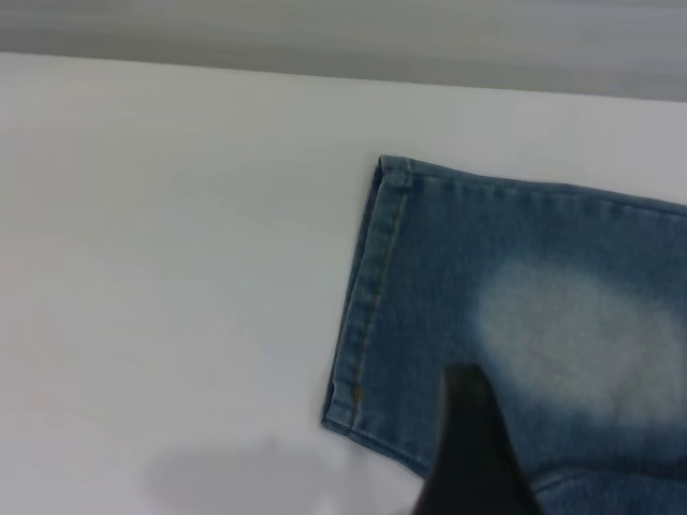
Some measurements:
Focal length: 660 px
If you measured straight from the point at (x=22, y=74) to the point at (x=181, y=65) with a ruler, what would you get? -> 10.7 centimeters
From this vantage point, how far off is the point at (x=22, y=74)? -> 45.6 centimeters
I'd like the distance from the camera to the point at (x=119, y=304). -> 40.6 centimeters
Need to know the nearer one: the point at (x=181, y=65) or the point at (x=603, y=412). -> The point at (x=603, y=412)
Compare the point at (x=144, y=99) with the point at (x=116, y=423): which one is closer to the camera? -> The point at (x=116, y=423)
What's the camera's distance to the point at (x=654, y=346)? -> 43.3 centimeters
